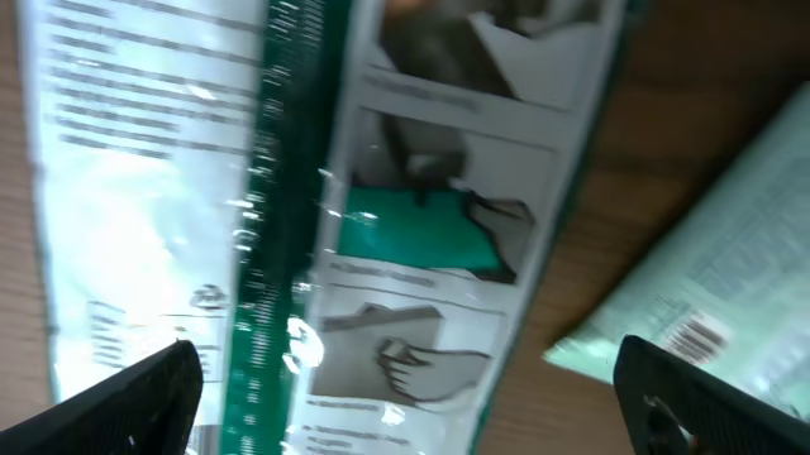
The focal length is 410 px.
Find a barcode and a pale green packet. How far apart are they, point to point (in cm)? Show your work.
Barcode: at (699, 340), depth ≈ 12.2 cm
Pale green packet: at (710, 298), depth ≈ 11.9 cm
Offset in the image plane ≈ 1.3 cm
Depth offset = 12.2 - 11.9 = 0.3 cm
Straight-line distance = √(offset in the image plane² + depth offset²) = √(1.3² + 0.3²) = 1.3 cm
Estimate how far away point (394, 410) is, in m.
0.146
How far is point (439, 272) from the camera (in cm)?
12.7
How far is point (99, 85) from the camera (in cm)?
10.2
